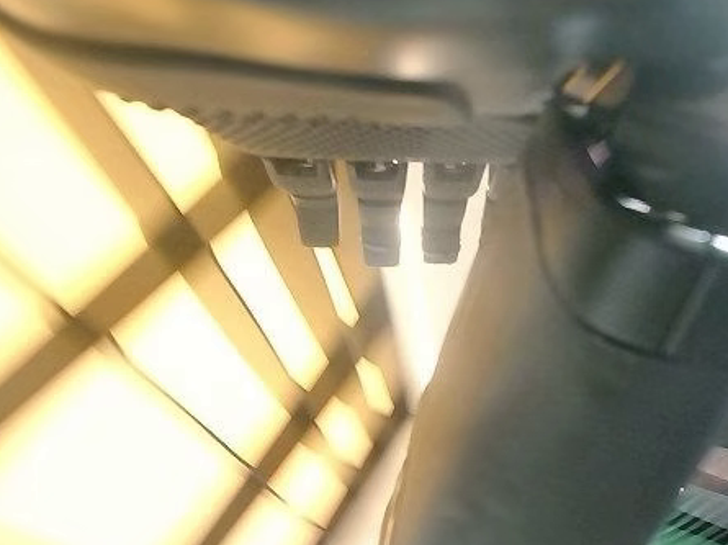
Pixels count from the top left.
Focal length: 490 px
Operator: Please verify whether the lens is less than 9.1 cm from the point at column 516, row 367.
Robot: Yes.
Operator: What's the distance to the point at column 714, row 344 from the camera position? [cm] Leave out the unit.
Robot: 5.0
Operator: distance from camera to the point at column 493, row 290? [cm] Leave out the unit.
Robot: 6.6
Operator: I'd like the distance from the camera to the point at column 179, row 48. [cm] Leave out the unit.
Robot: 6.9
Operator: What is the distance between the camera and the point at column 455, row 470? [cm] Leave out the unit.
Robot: 8.1
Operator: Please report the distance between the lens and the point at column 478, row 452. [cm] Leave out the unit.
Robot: 7.5
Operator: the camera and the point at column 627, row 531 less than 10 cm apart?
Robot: Yes.
